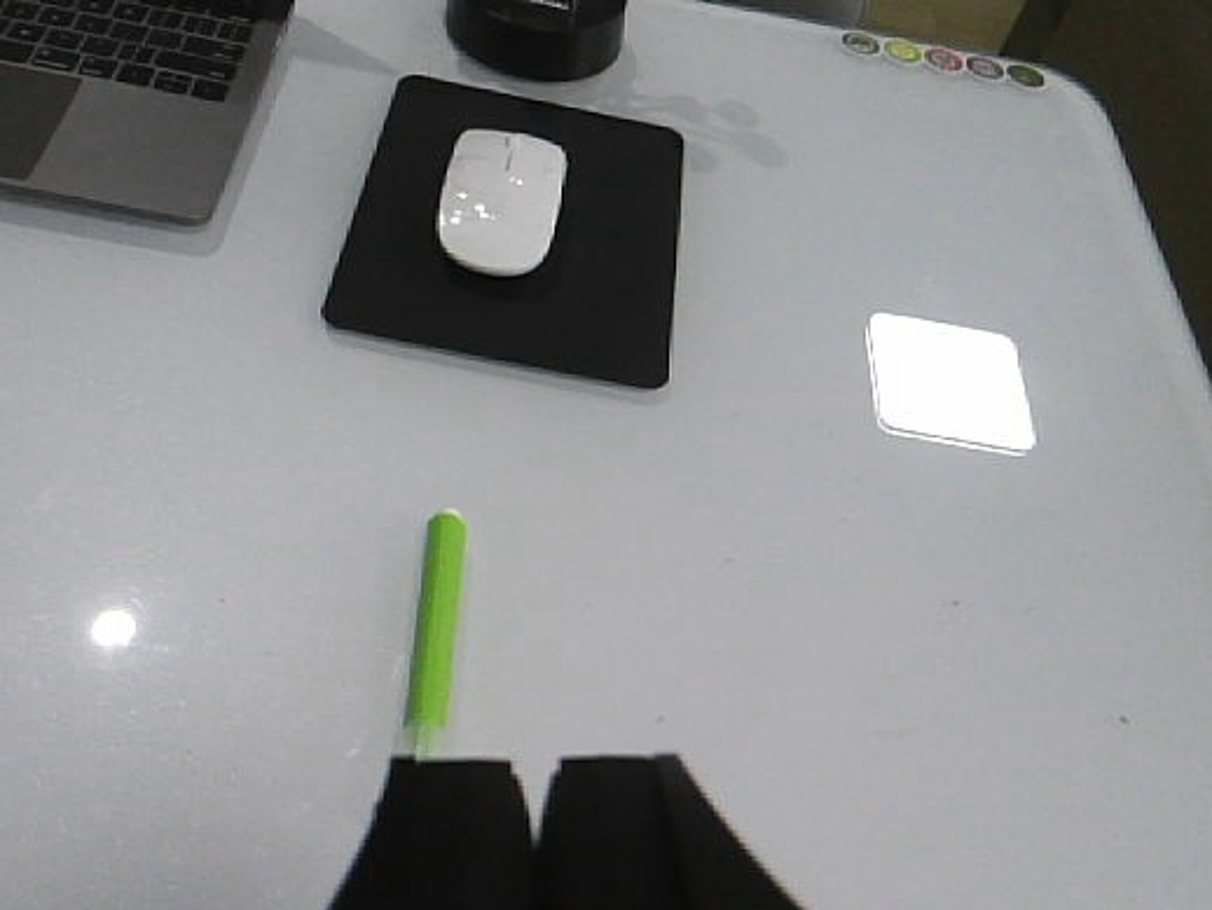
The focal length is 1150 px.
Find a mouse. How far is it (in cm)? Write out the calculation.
Location: (506, 176)
Endpoints: (440, 193), (558, 213)
Apparent size = √((558 − 440)² + (213 − 193)²) = 120 px
True size ≈ 5.8 cm
Depth = focal length × true size / apparent size = 1150 × 5.8 / 120 = 55.6 cm
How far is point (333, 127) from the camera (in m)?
0.61
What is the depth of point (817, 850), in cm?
41.1
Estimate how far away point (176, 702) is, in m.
0.41
